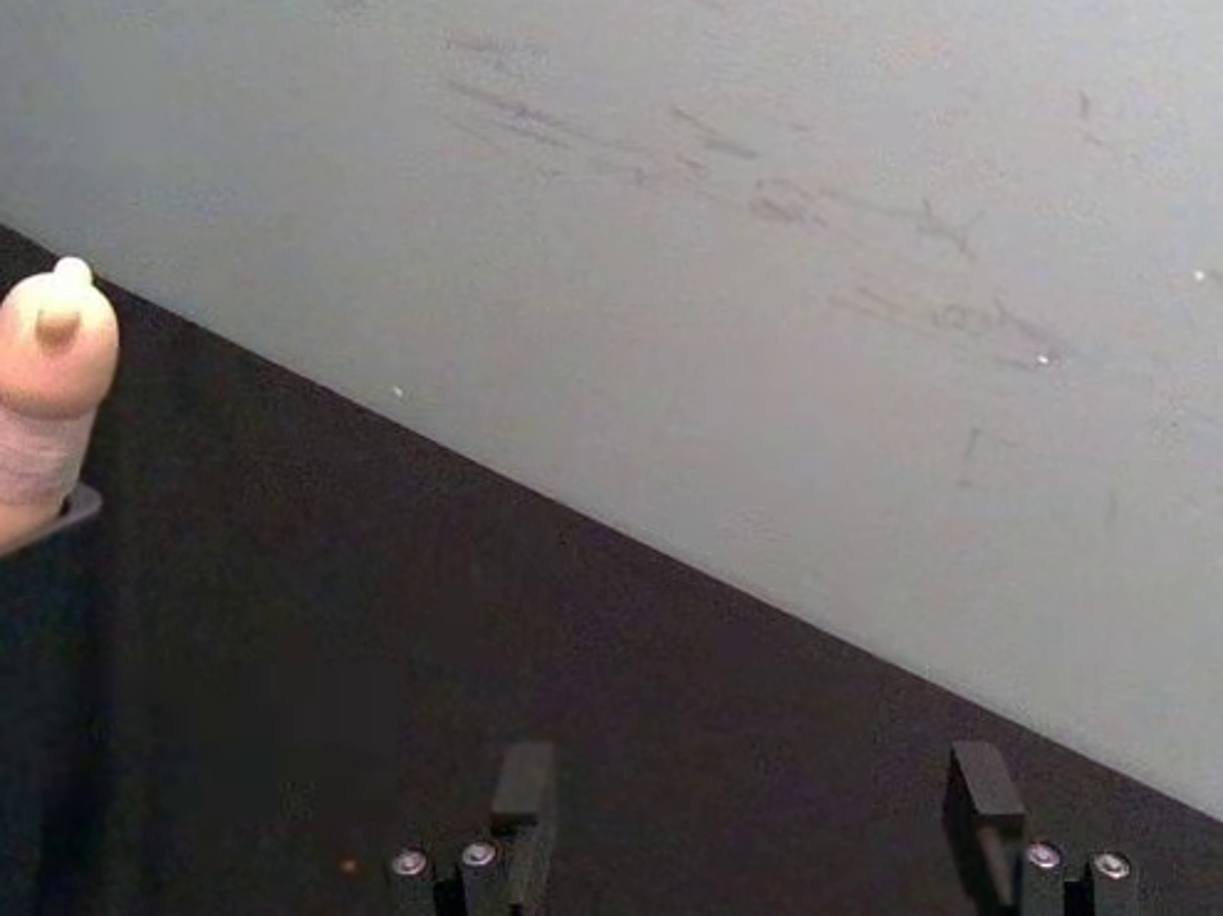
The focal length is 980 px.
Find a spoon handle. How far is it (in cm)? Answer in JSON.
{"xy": [40, 389], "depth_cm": 14.1}
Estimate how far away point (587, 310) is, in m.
0.43
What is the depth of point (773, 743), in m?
0.37
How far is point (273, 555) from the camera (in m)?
0.36
